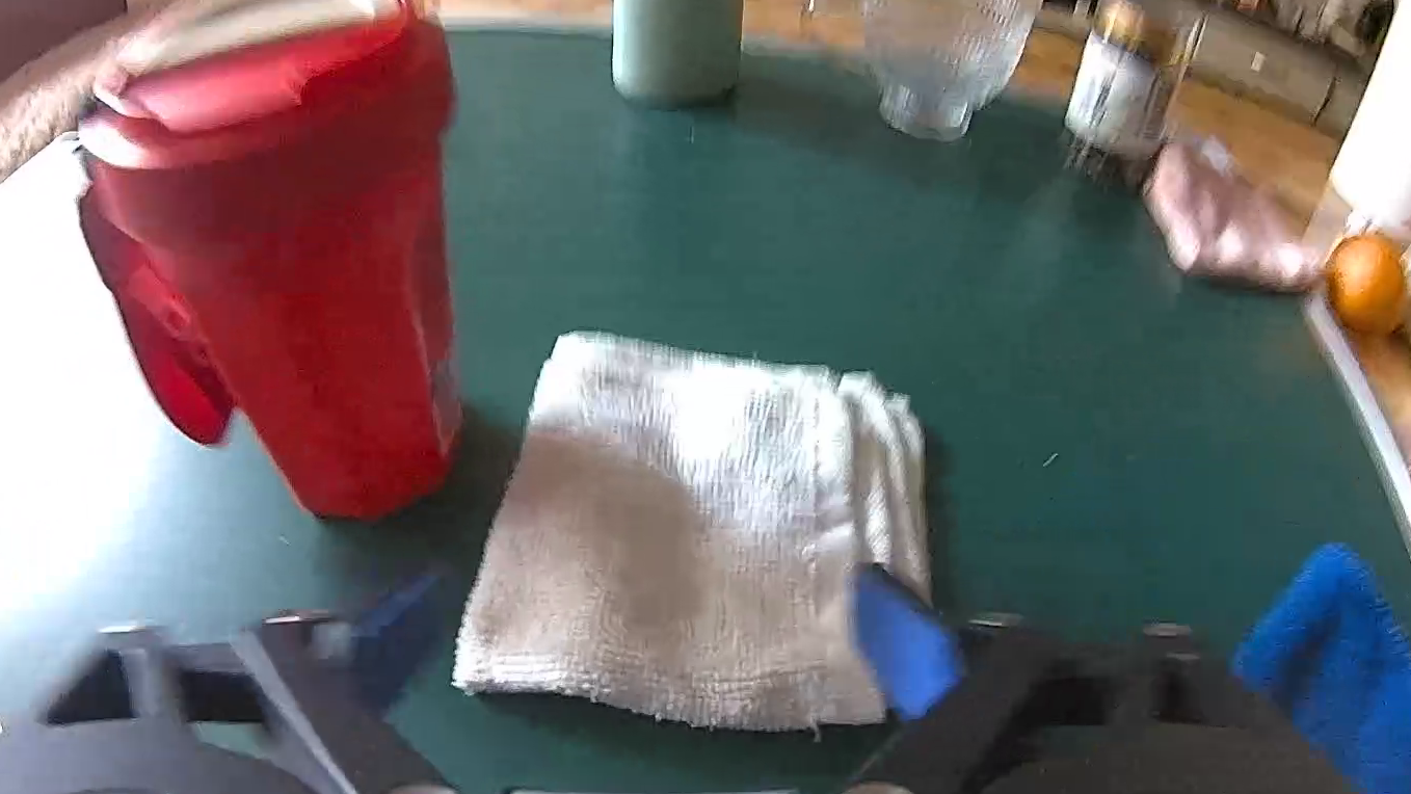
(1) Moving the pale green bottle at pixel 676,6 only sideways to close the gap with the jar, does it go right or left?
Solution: Right.
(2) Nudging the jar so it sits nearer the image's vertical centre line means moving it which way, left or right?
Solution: Left.
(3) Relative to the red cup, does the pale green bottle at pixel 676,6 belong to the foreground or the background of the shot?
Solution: The background.
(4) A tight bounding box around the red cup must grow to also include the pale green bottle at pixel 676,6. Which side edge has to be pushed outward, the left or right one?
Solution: Right.
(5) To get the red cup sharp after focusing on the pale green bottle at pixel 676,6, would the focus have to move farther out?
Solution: No.
